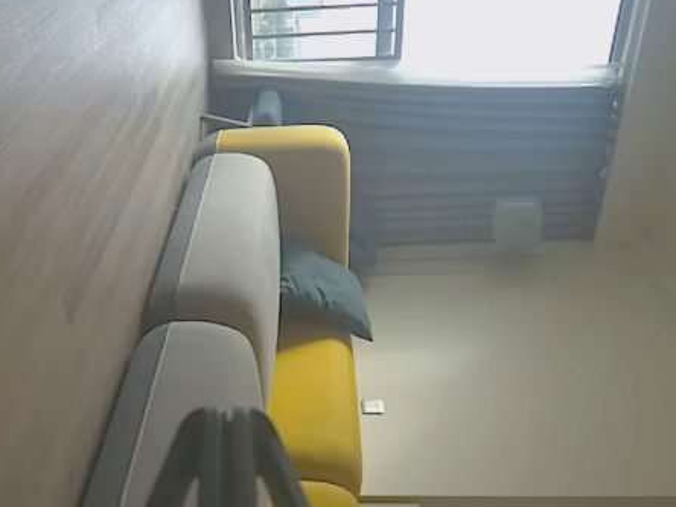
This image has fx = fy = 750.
3D dist the surface at (393, 443) to the surface at (449, 43):
2.21 m
camera-to-surface at (393, 443) distance:
2.66 m
camera range gap the surface at (637, 84) over the surface at (122, 491):
2.39 m
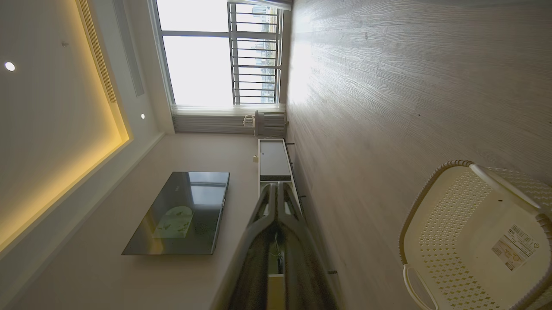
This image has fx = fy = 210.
3D dist the surface at (169, 161) to the surface at (290, 127):
1.74 m
camera-to-surface at (92, 38) distance:
2.56 m
camera range gap the surface at (290, 127) over the surface at (338, 55):
1.81 m
